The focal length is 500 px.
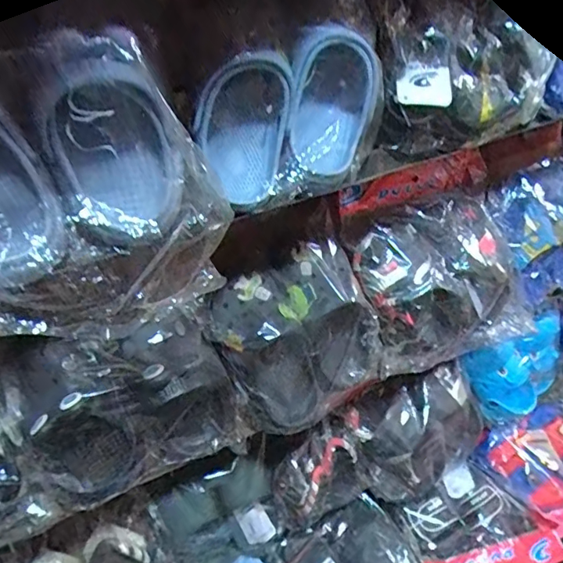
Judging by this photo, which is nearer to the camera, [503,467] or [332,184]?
[332,184]

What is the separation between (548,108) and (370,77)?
0.22 m

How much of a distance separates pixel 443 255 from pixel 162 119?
0.35 metres

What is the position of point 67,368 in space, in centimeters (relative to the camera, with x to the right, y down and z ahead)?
(-18.5, 7.5, 43.2)

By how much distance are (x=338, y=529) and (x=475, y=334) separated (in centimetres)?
35.3

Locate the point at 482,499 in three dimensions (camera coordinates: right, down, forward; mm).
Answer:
(292, 316, 725)

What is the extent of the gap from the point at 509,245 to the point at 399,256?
0.15m

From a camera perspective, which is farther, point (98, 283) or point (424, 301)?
point (424, 301)

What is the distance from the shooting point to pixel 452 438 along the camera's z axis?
0.71 meters

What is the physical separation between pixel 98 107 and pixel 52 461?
0.978ft

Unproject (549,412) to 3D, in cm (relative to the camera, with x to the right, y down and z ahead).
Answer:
(44.3, 21.7, 82.7)

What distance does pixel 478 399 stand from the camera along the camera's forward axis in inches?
29.40

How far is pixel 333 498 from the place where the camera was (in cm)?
69.3

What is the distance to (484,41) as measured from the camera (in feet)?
1.40

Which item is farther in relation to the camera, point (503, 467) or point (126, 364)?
point (503, 467)

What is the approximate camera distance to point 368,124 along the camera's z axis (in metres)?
0.42

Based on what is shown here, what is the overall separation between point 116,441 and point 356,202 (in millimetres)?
344

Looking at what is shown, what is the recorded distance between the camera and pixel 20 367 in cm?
43.3

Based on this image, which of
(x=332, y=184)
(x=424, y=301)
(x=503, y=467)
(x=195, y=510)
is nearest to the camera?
(x=332, y=184)

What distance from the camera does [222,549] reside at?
645 millimetres

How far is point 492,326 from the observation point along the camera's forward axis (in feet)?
1.93

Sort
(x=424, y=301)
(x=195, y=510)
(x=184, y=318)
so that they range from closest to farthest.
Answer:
(x=184, y=318) → (x=424, y=301) → (x=195, y=510)

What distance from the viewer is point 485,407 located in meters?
0.75
